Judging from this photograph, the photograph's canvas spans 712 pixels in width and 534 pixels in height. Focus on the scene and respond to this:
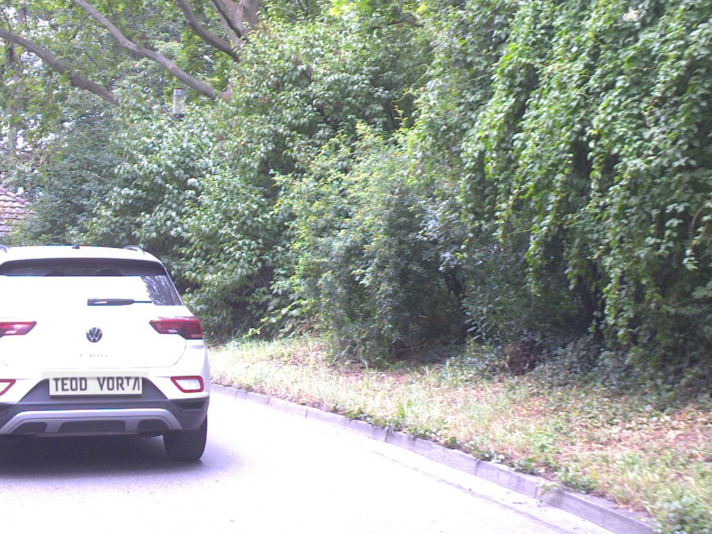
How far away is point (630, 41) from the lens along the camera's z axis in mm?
10889

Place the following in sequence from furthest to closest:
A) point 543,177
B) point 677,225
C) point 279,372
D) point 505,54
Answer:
point 279,372
point 505,54
point 543,177
point 677,225

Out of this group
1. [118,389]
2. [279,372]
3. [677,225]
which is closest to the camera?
[118,389]

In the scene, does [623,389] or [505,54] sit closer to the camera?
[623,389]

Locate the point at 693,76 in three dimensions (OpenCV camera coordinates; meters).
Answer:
(2.16, -1.21, 10.16)

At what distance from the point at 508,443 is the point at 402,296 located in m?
5.01

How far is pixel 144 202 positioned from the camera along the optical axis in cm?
2182

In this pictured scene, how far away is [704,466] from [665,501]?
1.18m

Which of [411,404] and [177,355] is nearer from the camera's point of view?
[177,355]

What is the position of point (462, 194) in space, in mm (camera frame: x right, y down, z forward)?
(995, -669, 14803)

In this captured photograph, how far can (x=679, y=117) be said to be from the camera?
10438 millimetres

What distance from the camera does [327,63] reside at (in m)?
19.6

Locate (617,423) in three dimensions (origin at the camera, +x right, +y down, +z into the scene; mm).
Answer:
(1834, 1088, 11108)

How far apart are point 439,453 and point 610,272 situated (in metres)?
1.82

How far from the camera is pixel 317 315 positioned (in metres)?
19.4

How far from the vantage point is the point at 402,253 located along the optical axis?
15.3 m

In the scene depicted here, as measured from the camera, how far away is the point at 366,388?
15.0 m

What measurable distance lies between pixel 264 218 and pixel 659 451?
34.0ft

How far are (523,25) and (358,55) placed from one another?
274 inches

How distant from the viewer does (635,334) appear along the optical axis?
12.1m

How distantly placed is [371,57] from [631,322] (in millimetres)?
7826

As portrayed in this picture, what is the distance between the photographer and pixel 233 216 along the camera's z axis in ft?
65.2

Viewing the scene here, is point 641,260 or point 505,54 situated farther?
point 505,54
